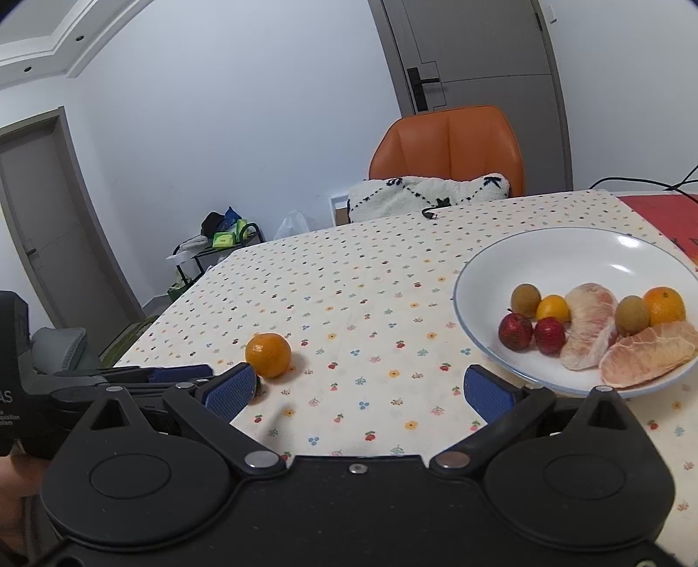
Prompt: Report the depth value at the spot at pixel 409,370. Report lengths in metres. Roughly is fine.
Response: ~0.23 m.

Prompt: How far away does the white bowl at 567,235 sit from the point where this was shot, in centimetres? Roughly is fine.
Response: ~26 cm.

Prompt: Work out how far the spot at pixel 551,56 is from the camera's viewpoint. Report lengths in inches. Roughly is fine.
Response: ~44 in.

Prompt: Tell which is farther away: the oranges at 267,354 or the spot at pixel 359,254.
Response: The spot at pixel 359,254.

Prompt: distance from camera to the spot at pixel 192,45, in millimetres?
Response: ~1382 mm.

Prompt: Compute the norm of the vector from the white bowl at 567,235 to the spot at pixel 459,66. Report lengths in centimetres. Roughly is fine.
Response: ~149 cm.

